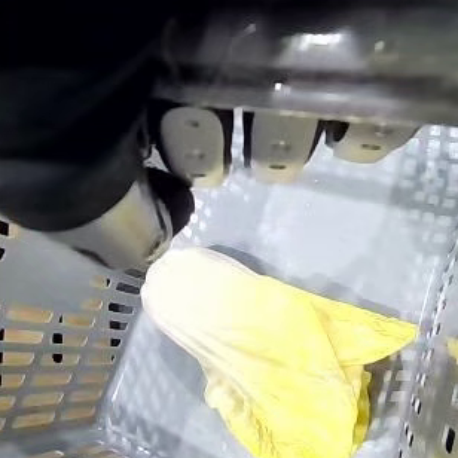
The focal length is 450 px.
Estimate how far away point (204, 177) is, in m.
0.102
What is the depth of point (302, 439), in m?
0.280
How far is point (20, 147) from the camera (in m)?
0.063
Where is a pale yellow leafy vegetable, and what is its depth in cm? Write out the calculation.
Location: (266, 359)
Edge pixels: (159, 329), (370, 406)
Apparent span = sqrt((370 - 159)^2 + (406 - 329)^2) = 225 px
Physical span: about 14.8 cm
Distance from the camera = focal length * physical span / apparent span = 450 * 14.8 / 225 = 29.6 cm
